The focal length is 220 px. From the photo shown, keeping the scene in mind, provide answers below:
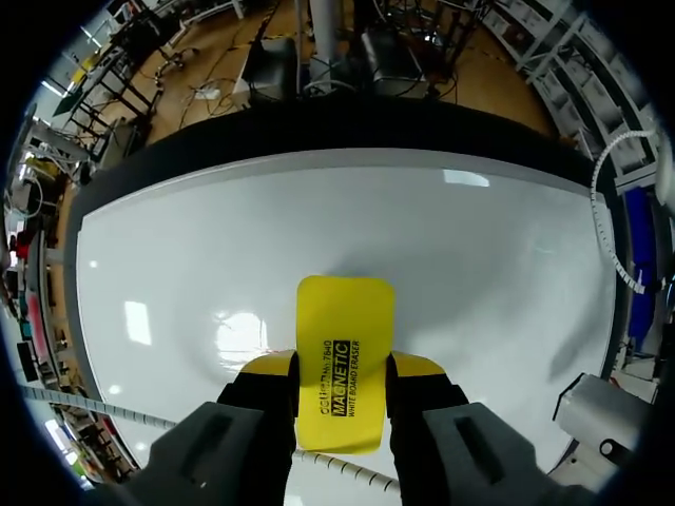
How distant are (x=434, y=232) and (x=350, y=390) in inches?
4.65

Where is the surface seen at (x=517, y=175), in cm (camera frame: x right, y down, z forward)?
(16.6, -7.9, 15.3)

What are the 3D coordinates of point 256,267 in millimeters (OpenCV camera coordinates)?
(-62, 7, 151)

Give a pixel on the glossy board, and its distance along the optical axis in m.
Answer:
[191,274], 0.152 m

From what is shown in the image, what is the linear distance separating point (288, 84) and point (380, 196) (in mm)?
872

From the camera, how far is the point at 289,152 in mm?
157

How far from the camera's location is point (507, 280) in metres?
0.147

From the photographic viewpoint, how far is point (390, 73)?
641 millimetres

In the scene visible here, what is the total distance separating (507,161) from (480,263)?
0.358 feet

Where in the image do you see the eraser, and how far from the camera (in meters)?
(345,337), 0.098 meters

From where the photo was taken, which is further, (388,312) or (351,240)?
(351,240)

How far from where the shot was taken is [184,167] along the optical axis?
15.8cm

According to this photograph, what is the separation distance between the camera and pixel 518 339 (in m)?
0.144

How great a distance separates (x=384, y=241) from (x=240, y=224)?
0.106 metres

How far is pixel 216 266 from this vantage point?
152mm

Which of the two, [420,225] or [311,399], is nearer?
[311,399]

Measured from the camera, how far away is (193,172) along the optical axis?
0.158 m

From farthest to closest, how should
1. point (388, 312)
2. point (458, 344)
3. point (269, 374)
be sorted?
point (458, 344)
point (388, 312)
point (269, 374)

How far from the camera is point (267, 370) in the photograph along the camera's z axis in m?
0.079
